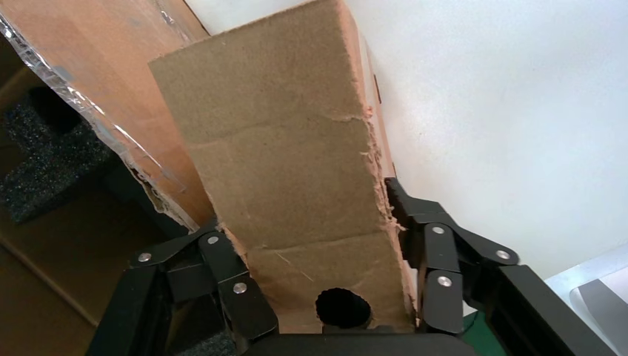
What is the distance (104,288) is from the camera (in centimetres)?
37.9

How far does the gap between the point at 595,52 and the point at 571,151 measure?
3.75 inches

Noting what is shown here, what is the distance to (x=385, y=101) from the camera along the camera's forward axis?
1.026 feet

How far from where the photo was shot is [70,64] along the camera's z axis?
0.429 ft

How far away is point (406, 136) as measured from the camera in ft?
1.072

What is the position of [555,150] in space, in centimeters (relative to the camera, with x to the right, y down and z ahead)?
(24.8, -3.2, 32.9)

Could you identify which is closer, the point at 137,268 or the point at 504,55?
the point at 137,268

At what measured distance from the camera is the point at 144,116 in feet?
0.500

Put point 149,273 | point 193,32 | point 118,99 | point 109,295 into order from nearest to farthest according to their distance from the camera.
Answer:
point 149,273
point 118,99
point 193,32
point 109,295

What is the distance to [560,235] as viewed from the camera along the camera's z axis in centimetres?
36.8

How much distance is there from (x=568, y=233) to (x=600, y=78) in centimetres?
17.2

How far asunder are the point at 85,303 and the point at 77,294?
0.046 ft

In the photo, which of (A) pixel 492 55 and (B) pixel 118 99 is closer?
(B) pixel 118 99

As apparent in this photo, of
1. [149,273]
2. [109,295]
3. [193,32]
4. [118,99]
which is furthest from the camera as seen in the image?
[109,295]

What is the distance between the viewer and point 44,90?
11.84 inches

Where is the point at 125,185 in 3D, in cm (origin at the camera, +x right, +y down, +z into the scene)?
(-23.1, 0.4, 39.0)

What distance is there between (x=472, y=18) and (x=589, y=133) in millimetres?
172

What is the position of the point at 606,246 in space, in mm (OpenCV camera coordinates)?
(340, 75, 373)

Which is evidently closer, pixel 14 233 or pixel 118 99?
pixel 118 99

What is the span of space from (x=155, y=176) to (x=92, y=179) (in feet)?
0.885

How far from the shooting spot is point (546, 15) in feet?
0.916

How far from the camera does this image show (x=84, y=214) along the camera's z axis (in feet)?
1.267

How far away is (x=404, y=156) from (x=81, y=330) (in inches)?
15.61
